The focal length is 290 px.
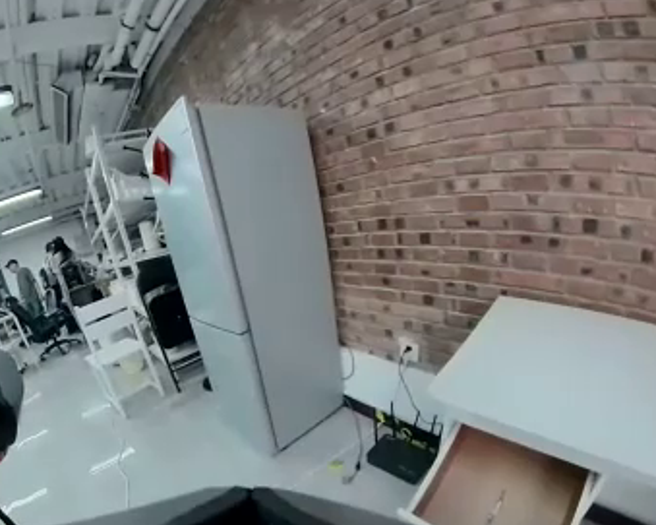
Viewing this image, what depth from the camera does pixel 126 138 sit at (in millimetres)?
1936

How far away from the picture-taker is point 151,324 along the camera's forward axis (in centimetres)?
180.6

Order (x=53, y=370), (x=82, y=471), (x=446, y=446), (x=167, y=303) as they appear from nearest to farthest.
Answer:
(x=446, y=446)
(x=82, y=471)
(x=167, y=303)
(x=53, y=370)

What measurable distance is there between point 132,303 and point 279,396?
54.73 inches

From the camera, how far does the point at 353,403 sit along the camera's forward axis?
153.0cm

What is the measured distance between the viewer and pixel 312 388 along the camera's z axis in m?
1.373

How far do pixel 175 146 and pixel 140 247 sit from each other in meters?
1.967

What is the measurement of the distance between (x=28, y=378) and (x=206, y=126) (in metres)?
3.995

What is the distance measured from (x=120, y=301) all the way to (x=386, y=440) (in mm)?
1820

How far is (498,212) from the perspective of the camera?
95.9 cm

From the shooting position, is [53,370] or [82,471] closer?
[82,471]

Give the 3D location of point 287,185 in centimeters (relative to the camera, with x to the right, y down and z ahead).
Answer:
(-15.9, -32.3, 123.2)

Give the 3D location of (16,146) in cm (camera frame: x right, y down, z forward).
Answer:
(-379.6, -186.9, 250.1)

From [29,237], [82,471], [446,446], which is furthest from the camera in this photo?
[29,237]

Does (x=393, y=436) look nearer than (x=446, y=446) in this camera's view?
No

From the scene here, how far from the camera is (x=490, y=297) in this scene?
1020mm

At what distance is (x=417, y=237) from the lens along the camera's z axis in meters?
1.179

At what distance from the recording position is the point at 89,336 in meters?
1.398

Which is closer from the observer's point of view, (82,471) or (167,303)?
(82,471)

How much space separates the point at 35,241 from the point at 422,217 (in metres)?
5.923

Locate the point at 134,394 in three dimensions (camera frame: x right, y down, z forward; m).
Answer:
(-1.515, 0.996, 1.801)

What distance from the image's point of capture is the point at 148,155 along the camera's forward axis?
1.187m

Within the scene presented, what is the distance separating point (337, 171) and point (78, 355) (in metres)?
3.897
